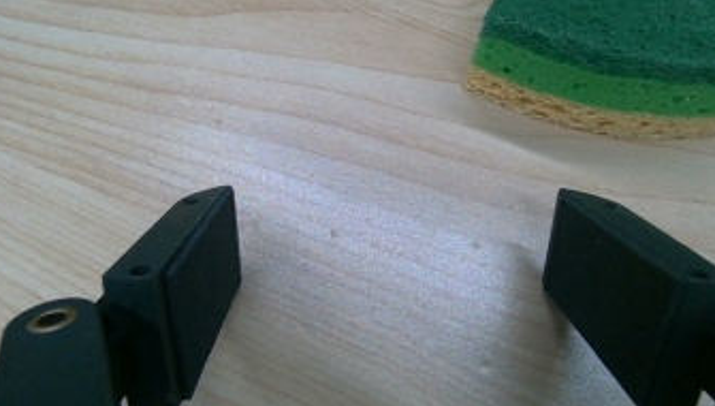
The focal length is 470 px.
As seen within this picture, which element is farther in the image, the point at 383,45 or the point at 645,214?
the point at 383,45

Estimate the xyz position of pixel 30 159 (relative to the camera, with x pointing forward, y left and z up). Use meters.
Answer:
(0.120, 0.086, 0.011)

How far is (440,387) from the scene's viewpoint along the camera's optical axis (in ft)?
0.316

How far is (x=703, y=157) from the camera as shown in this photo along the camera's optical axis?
12.5 centimetres

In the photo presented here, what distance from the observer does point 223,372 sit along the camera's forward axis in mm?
97

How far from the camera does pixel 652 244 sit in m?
0.070

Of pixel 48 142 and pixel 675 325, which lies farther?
pixel 48 142

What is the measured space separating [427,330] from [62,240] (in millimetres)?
88

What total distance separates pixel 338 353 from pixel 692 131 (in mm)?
108

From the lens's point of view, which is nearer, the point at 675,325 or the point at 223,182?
the point at 675,325

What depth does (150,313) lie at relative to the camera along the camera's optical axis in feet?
0.203

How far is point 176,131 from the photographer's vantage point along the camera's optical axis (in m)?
0.125

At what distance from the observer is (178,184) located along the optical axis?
0.385 feet

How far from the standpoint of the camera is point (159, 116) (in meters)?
0.127

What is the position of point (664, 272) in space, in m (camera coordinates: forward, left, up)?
(0.064, -0.042, -0.010)

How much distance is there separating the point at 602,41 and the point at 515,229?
0.155 ft

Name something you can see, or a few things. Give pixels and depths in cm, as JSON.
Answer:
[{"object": "green sponge", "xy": [652, 33], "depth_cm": 10.6}]

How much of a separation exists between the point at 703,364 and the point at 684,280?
0.043 feet
